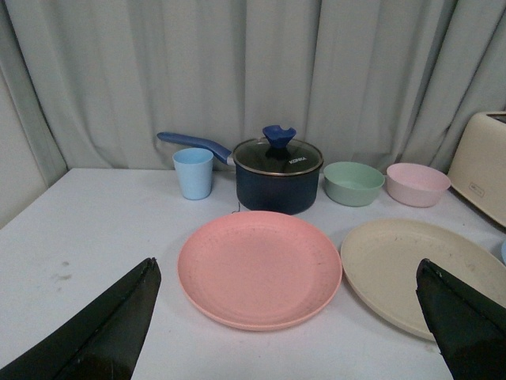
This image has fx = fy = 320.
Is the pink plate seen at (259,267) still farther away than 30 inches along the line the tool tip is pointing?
no
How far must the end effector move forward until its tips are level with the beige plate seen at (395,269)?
approximately 26 centimeters
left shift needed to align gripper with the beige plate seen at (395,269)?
no
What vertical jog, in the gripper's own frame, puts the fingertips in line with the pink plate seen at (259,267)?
down 25 centimeters
